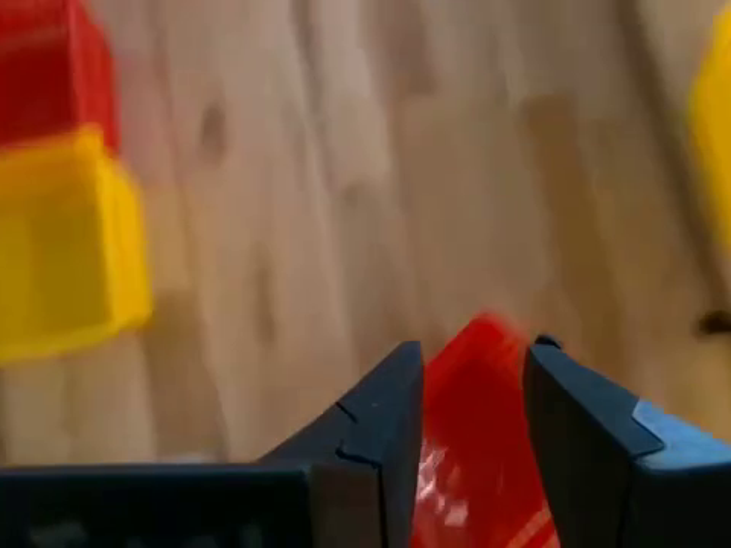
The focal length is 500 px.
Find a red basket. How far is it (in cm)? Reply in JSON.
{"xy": [483, 509], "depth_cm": 27.3}
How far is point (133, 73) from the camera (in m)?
0.322
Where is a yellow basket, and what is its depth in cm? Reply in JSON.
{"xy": [40, 250], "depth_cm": 30.8}
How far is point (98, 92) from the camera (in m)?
0.300
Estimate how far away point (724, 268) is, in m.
0.298
